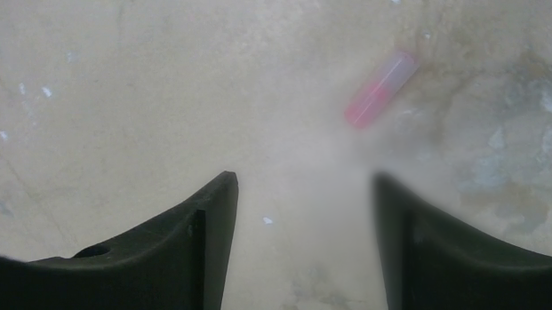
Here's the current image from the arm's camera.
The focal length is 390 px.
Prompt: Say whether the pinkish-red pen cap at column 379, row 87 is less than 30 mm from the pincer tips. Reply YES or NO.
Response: NO.

